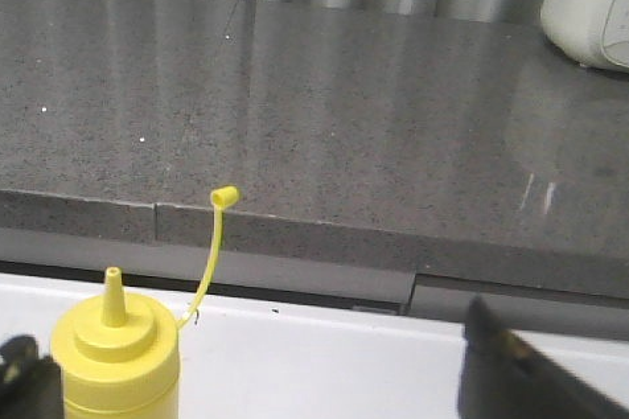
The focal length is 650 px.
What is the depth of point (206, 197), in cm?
54.0
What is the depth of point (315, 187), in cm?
56.9
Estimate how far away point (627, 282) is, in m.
0.523
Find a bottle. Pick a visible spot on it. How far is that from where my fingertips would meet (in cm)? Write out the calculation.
Where the fingertips would meet: at (260, 377), depth: about 11.7 cm
Bottle: at (116, 342), depth: about 29.0 cm
Forward = object depth - fingertip depth = 29.0 - 11.7 = 17.3 cm
Right of the fingertips: about -5.9 cm
Down from the fingertips: about 3.2 cm
Total distance = sqrt(forward^2 + right^2 + down^2) = sqrt(17.3^2 + (-5.9)^2 + 3.2^2) = 18.6 cm
